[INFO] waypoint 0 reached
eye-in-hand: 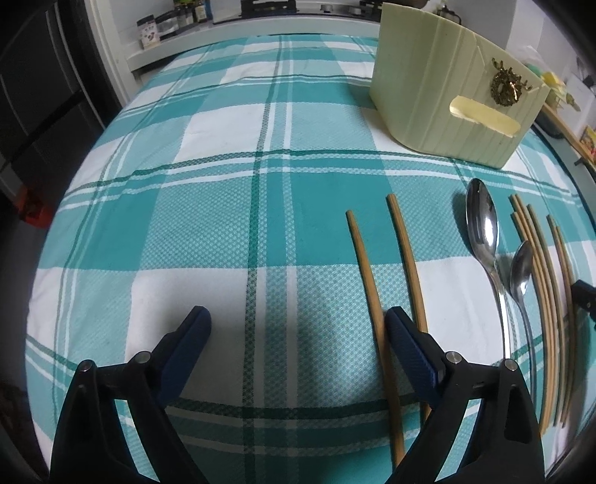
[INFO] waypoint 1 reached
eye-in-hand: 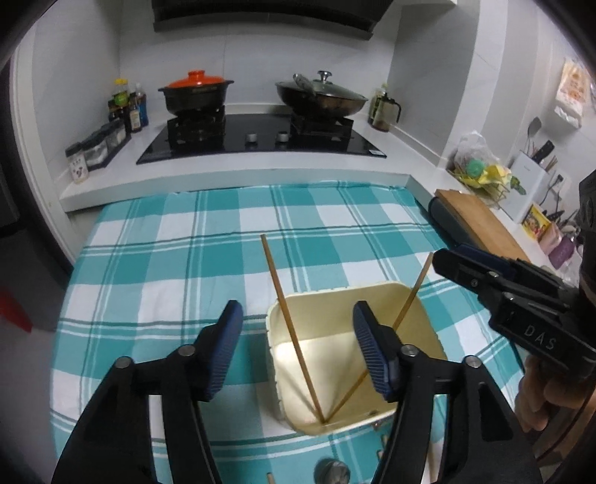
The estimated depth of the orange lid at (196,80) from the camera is 0.508 m.
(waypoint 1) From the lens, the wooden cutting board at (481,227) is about 0.428 m away.
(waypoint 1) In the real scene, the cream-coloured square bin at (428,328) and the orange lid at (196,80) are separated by 0.786 m, point to point.
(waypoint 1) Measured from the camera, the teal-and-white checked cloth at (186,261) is 0.364 m away.
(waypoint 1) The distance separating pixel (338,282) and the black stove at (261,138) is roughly 0.491 m.
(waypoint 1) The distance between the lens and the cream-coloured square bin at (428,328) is 0.196 m.
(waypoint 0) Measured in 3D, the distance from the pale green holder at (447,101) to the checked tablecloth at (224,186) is 0.181 m.
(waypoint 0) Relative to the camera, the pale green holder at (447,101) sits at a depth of 0.118 m.
